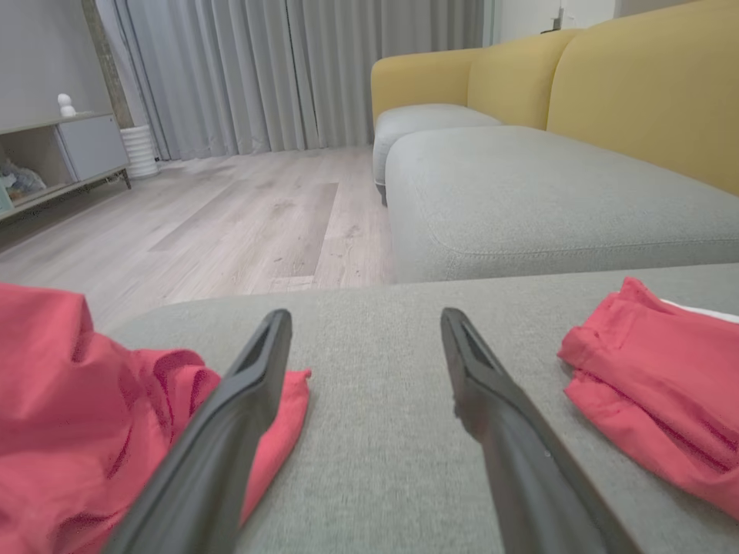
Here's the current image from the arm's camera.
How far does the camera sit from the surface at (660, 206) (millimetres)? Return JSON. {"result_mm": 558}
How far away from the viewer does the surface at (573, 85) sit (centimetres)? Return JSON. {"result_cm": 125.1}
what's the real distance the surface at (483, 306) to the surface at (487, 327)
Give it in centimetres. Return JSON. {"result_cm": 3.4}
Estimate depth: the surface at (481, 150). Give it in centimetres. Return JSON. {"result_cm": 97.7}
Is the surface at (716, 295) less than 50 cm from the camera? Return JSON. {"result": true}
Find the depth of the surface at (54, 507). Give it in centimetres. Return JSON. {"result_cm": 12.3}
